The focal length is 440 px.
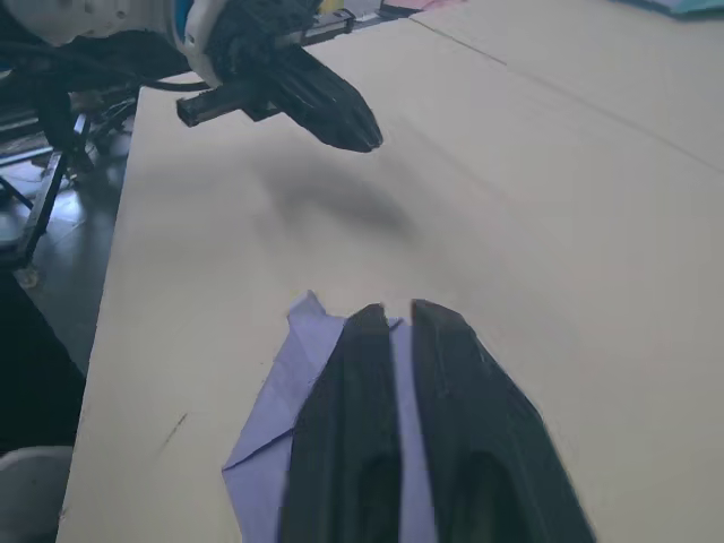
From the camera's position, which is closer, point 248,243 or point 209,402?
point 209,402

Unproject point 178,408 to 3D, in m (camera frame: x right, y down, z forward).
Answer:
(-0.078, 0.059, 0.186)

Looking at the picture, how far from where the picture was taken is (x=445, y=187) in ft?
0.962

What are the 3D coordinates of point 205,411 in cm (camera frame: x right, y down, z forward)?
(-6.6, 5.9, 18.4)

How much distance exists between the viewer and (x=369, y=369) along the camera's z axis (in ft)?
0.230

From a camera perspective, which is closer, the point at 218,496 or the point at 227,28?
the point at 218,496

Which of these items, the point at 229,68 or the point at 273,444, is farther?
the point at 229,68

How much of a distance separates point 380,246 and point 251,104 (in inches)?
4.07

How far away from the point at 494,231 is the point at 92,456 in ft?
0.729

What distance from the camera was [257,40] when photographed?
0.214 m

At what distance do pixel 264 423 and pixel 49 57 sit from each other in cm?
24.8

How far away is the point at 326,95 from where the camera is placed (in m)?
0.211

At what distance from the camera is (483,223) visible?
0.860ft

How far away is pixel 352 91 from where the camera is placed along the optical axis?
21.6cm

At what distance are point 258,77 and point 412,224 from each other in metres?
0.117

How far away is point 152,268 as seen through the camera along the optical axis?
258 mm

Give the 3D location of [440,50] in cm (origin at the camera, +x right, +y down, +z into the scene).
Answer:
(8.8, -24.7, 49.5)

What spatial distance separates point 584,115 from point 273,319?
0.294 meters

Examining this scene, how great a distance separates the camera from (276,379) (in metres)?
0.189

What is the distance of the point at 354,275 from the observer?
23.9cm

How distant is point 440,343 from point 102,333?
0.673 ft
